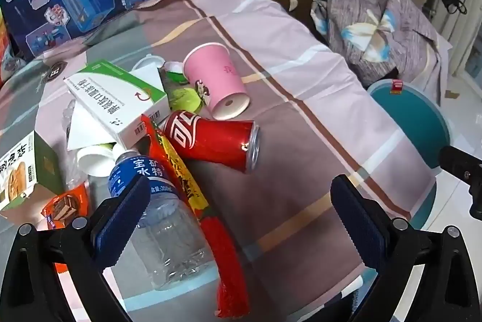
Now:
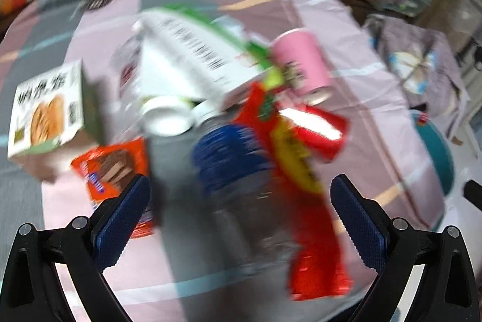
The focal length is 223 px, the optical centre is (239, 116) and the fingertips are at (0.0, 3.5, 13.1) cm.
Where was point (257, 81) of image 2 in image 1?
[146, 115]
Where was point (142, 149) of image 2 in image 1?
[85, 192]
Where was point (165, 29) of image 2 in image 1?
[80, 89]
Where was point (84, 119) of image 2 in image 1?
[37, 176]
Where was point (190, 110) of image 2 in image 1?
[111, 152]
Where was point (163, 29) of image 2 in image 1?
[78, 90]
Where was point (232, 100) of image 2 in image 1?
[135, 136]
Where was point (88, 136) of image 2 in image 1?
[44, 188]
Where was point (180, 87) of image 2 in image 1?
[97, 136]
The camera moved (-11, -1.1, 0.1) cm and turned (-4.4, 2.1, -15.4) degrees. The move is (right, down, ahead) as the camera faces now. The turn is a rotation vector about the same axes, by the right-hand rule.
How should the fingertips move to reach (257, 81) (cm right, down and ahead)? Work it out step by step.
Match in image 1: (146, 115)
Lens distortion: small
Corrected for the turn = (146, 115) rotated by (4.4, -2.1, 15.4) degrees = (142, 71)
Shift in x = 142 - 257 = -115 px
Pixels from centre = 142 - 239 = -97 px
Depth = (focal length * move right - pixels from centre * move ahead) / shift = (223 * (-11) - (-97) * 0.1) / (-115) = (-2453 - (-9.7)) / (-115) = -2443.3 / (-115) = 21.2 cm
Right of the camera = (x - centre x) * depth / focal length = (257 - 239) * 21.2 / 223 = 1.7 cm
Down from the camera = (y - centre y) * depth / focal length = (81 - 116) * 21.2 / 223 = -3.3 cm
From the fingertips = (right, down, depth) - fingertips = (1.7, -3.3, 21.2) - (0.0, 3.5, 13.1) = (1.7, -6.8, 8.1) cm
Is that point where the fingertips would close? no
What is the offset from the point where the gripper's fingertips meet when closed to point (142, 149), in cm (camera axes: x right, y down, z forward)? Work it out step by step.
Match in image 1: (85, 192)
Lens distortion: too large to triangulate
Depth by eye: about 19.7 cm
Right of the camera: about -9.3 cm
Down from the camera: about 3.2 cm
From the fingertips = (right, down, depth) - fingertips = (-9.3, 3.2, 19.7) - (0.0, 3.5, 13.1) = (-9.3, -0.3, 6.6) cm
Is that point where the fingertips would close? no
